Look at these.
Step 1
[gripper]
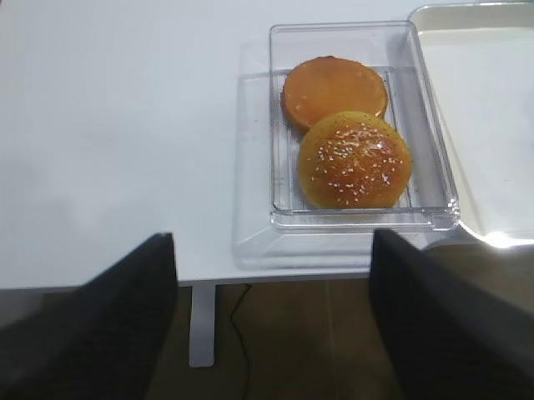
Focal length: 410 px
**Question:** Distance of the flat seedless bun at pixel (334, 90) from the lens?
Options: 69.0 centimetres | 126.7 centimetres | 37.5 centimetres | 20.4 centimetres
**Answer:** 37.5 centimetres

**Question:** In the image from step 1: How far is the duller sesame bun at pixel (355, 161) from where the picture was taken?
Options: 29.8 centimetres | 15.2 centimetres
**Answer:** 29.8 centimetres

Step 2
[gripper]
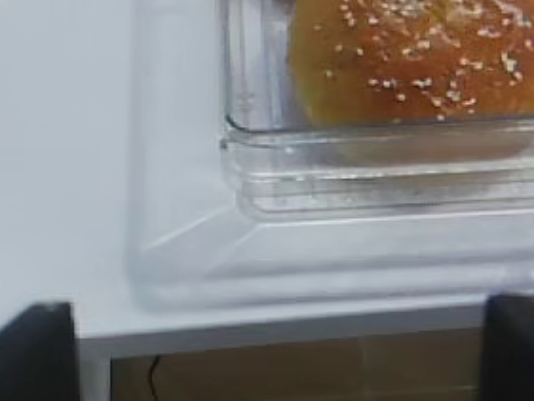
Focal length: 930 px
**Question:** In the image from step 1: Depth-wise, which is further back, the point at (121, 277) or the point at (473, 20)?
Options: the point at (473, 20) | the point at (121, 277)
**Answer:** the point at (473, 20)

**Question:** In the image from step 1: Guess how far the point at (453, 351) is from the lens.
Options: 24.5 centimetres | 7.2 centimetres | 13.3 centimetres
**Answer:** 7.2 centimetres

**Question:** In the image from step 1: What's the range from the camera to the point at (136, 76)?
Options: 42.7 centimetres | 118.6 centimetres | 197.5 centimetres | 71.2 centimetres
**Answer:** 42.7 centimetres

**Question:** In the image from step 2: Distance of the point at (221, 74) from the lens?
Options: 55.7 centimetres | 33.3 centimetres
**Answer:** 33.3 centimetres

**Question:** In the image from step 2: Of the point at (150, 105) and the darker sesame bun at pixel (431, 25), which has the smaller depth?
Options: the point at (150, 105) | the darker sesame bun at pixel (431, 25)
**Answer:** the darker sesame bun at pixel (431, 25)

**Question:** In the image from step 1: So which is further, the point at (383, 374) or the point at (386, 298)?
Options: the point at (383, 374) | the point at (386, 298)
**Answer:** the point at (383, 374)

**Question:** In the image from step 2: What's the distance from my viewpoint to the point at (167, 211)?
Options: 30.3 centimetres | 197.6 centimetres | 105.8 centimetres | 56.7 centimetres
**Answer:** 30.3 centimetres

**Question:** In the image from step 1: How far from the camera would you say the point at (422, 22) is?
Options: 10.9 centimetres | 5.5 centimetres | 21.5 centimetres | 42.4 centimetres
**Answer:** 42.4 centimetres

